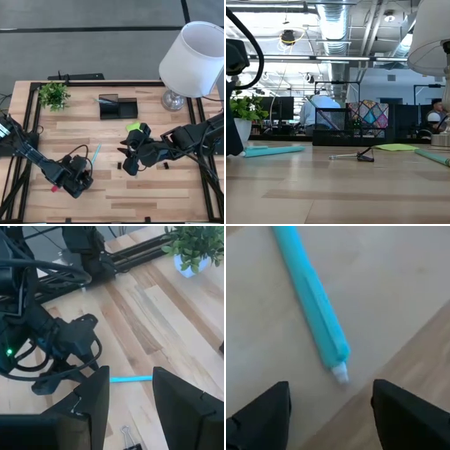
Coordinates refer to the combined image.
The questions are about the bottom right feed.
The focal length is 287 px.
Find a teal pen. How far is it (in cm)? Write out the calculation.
Pixel: (303, 281)
Edges: (293, 287), (318, 277)
Size in pixels = √((318 - 293)² + (287 - 277)²) = 27 px
Physical size ≈ 1.1 cm
Distance = focal length · physical size / size in pixels = 287 · 1.1 / 27 = 11.7 cm
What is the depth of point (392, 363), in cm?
12.0
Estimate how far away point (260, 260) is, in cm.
12.4
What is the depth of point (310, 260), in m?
0.13
